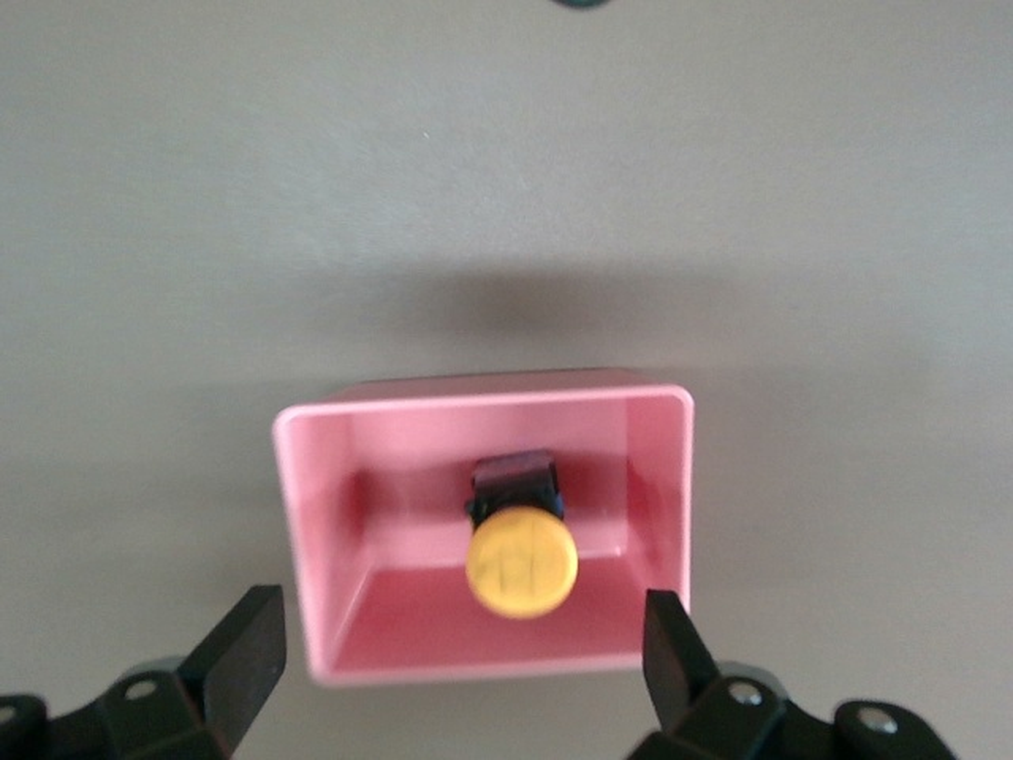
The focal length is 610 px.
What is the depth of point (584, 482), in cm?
29.3
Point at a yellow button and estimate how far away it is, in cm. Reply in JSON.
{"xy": [519, 554], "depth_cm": 21.6}
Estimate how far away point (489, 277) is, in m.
0.27
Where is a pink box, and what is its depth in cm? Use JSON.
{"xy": [309, 475], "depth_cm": 22.7}
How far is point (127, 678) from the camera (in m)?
0.11
